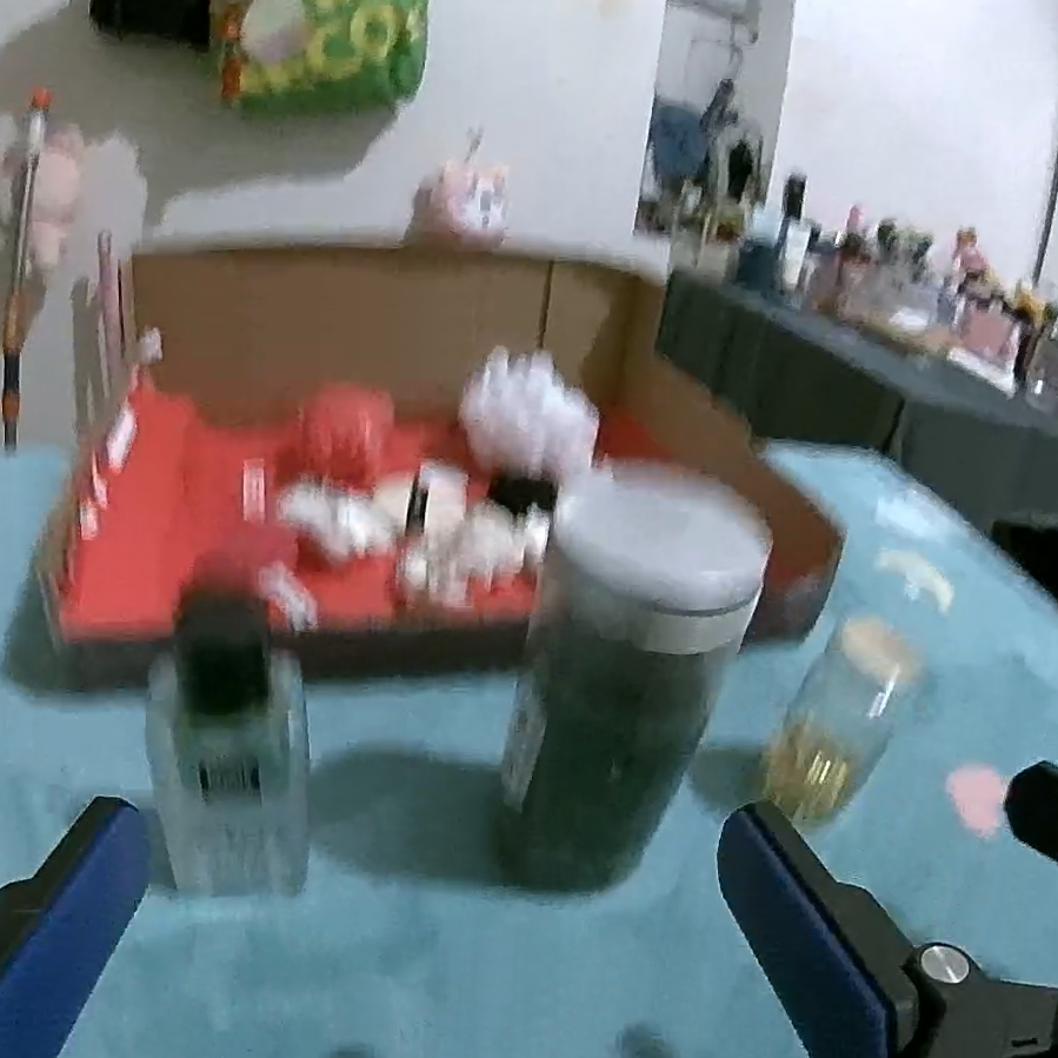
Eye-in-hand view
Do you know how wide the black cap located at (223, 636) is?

Around 2.2 cm

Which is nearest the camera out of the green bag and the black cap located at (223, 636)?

The black cap

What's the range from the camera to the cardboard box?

Around 44.5 cm

